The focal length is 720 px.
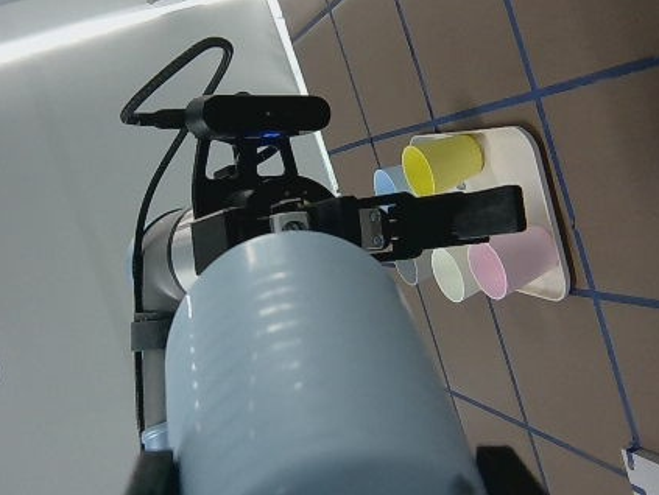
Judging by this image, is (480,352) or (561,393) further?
(480,352)

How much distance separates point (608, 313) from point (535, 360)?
0.673 feet

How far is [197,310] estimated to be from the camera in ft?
0.59

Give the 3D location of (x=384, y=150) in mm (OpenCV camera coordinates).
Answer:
(92, -166, 1241)

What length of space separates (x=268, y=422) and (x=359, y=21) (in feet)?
3.59

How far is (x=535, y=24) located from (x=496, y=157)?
195 millimetres

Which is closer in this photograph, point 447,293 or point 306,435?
point 306,435

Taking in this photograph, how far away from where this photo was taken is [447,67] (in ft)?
3.16

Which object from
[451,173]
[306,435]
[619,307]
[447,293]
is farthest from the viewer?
[447,293]

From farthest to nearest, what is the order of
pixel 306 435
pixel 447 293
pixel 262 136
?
pixel 447 293 > pixel 262 136 > pixel 306 435

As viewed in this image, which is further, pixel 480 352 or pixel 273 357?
pixel 480 352

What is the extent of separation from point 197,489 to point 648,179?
2.222 ft

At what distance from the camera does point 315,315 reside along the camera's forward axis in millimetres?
157

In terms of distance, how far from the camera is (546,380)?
3.362ft

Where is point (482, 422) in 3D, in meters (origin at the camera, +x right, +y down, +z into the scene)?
(0.258, 0.298, 1.270)

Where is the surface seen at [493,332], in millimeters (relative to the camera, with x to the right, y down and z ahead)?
(243, 127, 1113)

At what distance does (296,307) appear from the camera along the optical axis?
160 millimetres

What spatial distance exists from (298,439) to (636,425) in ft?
2.79

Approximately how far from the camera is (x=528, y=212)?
90.7cm

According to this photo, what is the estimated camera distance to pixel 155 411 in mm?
490

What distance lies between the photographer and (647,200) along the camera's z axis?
0.73m

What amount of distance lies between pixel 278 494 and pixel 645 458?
857mm

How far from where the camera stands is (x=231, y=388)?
14.4 centimetres
